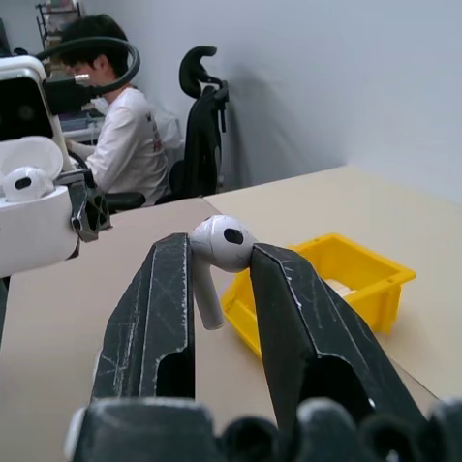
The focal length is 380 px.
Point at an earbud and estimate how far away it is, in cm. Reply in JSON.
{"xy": [28, 183], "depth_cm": 16.9}
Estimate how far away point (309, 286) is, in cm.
7.1
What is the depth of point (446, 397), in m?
0.32
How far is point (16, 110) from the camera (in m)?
0.20
